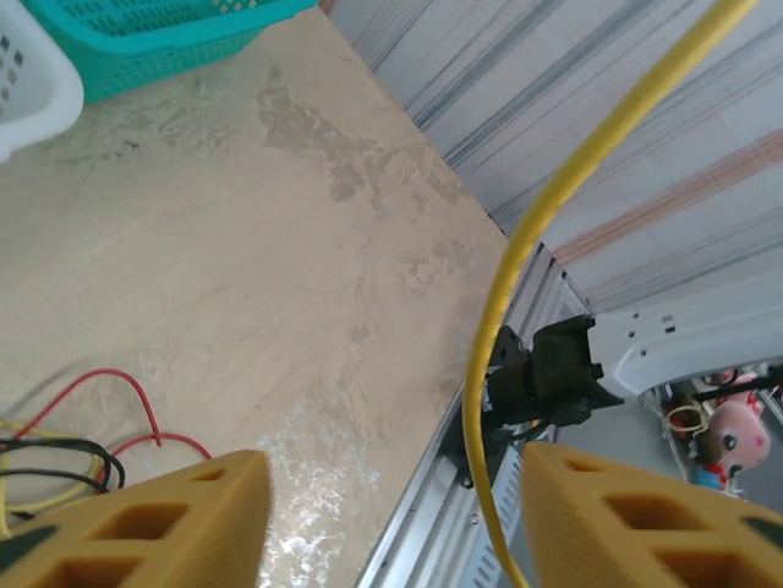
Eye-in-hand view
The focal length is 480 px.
(1) To slide the white basket located at column 42, row 92 toward the centre of the photo, which side of it should I push, right or left?
Solution: Left
(2) To push the teal basket located at column 124, row 45 aside, should the gripper travel along the left or right part of the frame?
Solution: Left
(3) Stitching this image onto the right end of a panorama, would the teal basket located at column 124, row 45 sit nearer the stitch line than the far edge?
Solution: Yes
